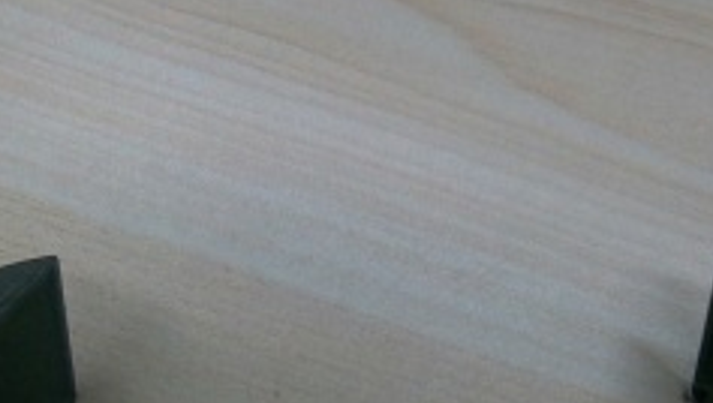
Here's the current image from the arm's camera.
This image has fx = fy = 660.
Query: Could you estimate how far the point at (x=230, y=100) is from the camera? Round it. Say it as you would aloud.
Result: twelve centimetres
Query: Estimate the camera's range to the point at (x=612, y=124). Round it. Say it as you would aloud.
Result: twelve centimetres
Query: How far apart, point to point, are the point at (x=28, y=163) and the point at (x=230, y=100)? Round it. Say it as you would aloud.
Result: four centimetres
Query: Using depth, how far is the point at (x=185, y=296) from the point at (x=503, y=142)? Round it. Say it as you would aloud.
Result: six centimetres
